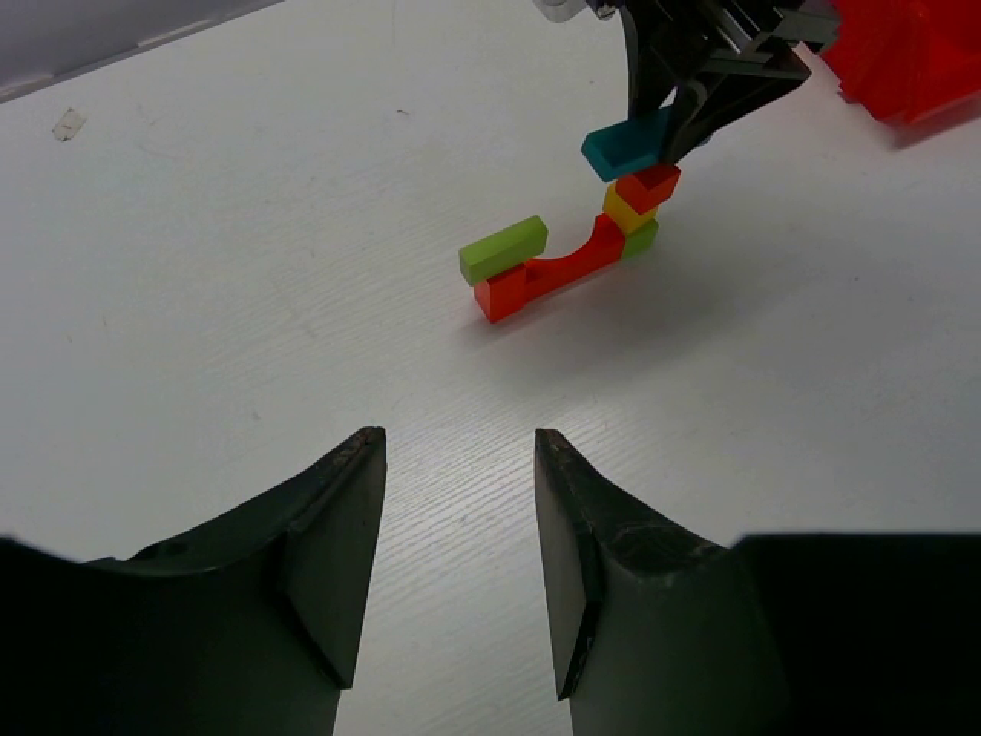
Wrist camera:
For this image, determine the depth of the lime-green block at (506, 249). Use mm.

roughly 332 millimeters

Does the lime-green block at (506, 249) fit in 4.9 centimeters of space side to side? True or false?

true

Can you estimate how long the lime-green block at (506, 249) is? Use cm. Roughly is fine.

roughly 5 centimeters

